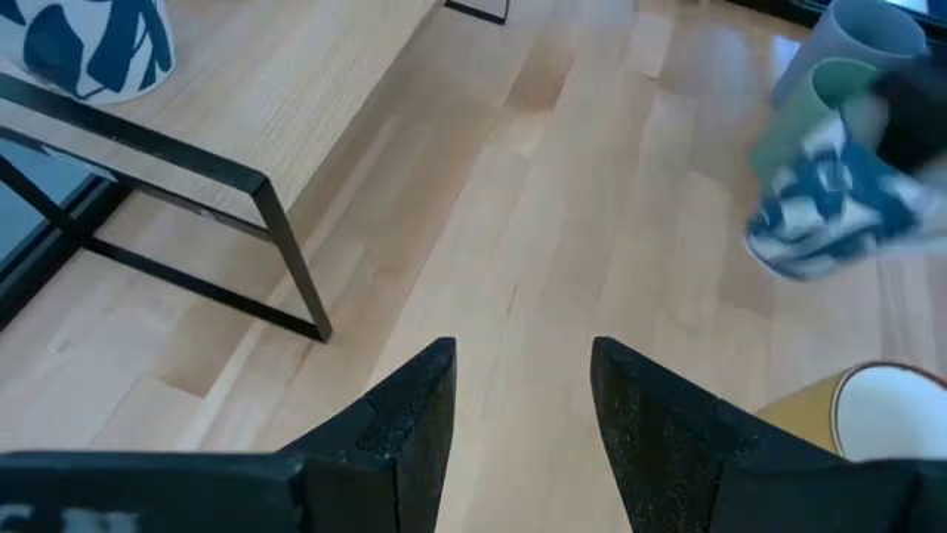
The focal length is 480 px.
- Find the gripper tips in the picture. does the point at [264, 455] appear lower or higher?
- Lower.
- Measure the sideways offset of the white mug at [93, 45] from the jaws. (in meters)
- 0.179 meters to the left.
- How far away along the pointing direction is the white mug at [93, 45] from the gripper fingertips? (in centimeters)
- 13.2 centimeters.
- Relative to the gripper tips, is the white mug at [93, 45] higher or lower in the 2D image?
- Higher.
